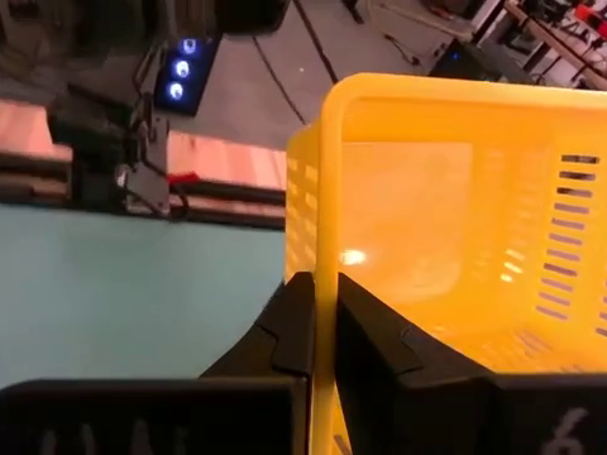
| pixel (400, 344) observed depth | 6.7 cm |
| farther of pixel (368, 209) and pixel (335, 283) | Pixel (368, 209) |
| depth to pixel (205, 99) | 192.0 cm |
| pixel (268, 87) depth (from camera) | 221.1 cm |
| camera depth of pixel (76, 277) | 40.6 cm |
| pixel (85, 296) z-depth | 39.8 cm |
